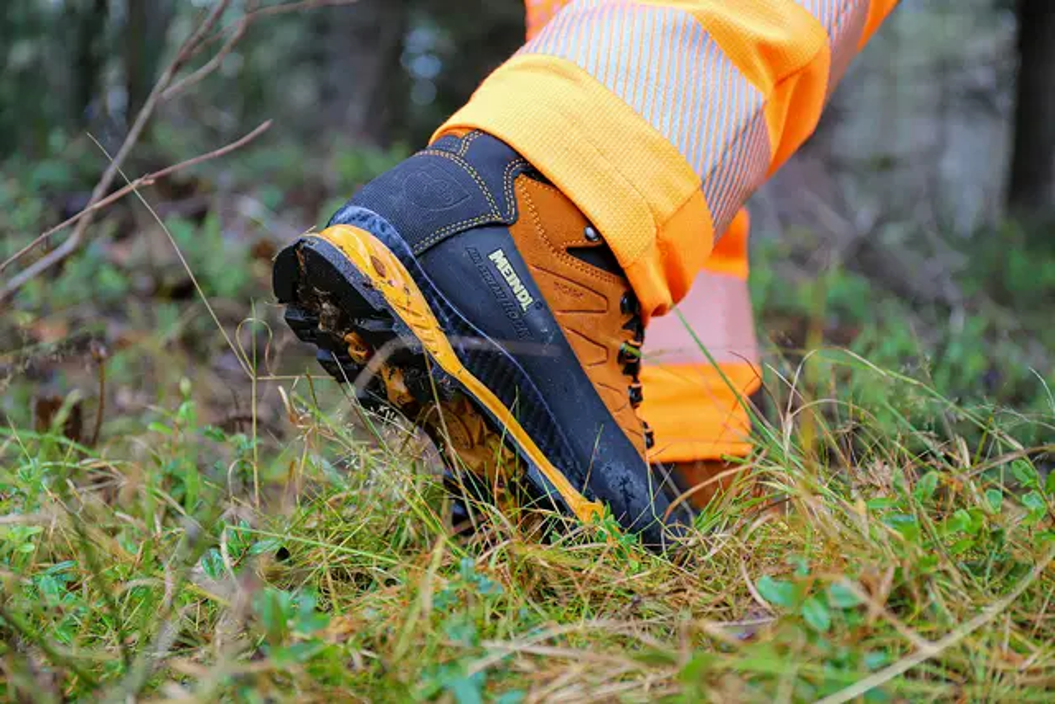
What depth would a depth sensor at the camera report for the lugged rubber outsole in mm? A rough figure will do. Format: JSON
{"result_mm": 836}
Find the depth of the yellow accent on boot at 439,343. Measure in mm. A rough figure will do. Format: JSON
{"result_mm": 846}
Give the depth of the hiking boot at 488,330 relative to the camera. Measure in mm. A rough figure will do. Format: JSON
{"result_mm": 869}
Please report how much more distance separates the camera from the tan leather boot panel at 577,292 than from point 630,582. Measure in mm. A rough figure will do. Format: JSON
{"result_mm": 140}
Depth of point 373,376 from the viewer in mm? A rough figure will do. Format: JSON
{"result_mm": 859}
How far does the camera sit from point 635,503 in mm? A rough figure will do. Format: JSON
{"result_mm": 887}
